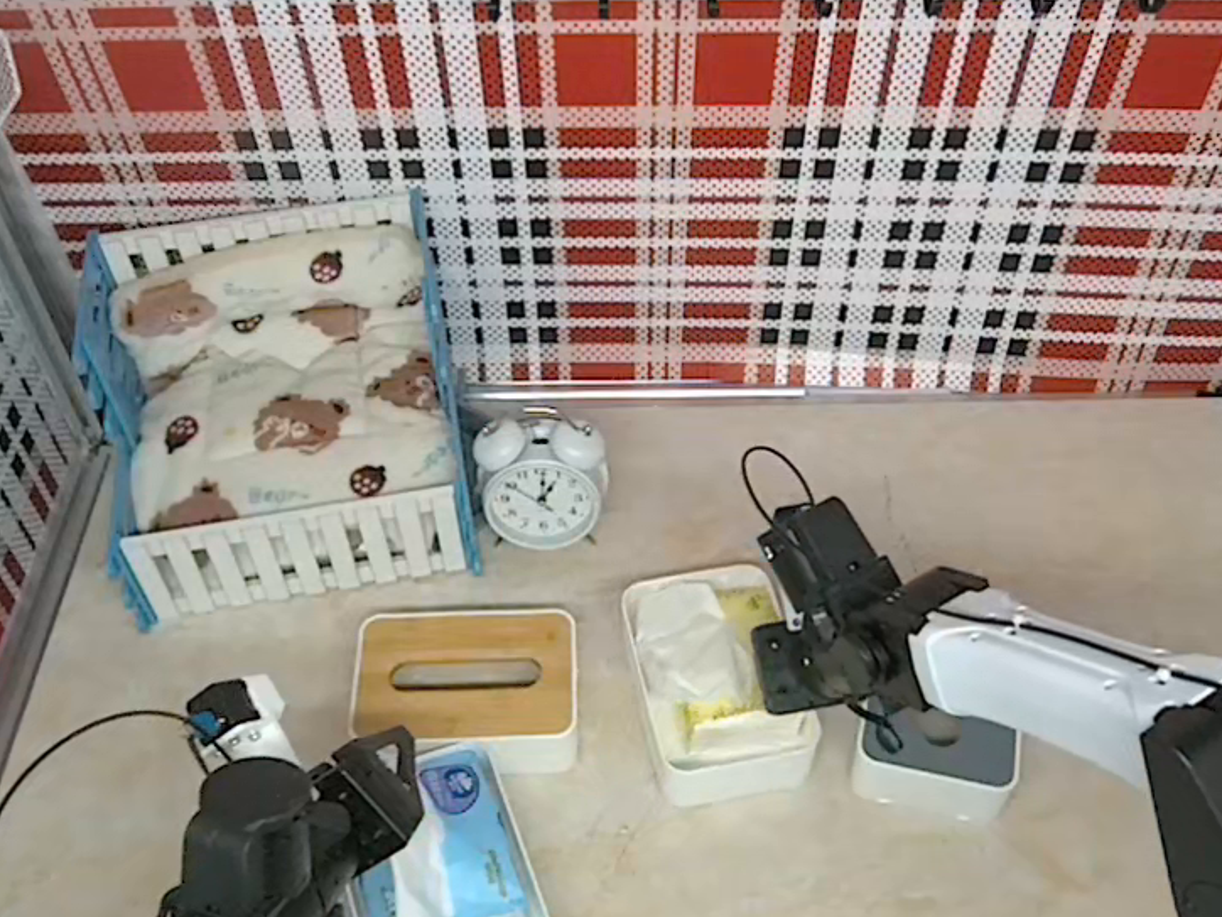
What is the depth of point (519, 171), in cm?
110.4
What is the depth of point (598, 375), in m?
1.284
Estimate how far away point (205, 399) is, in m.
1.115
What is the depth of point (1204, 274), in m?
1.166
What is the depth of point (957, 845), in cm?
93.3
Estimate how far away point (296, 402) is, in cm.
110.7
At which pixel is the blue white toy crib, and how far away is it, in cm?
(279, 412), 108.9 cm
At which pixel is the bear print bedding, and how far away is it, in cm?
(272, 377), 113.3 cm
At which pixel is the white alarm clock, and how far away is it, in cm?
(546, 475), 106.1 cm
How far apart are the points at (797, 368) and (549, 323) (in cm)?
26.0
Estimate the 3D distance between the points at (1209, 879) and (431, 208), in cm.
86.1
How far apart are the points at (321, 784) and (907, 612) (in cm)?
36.1
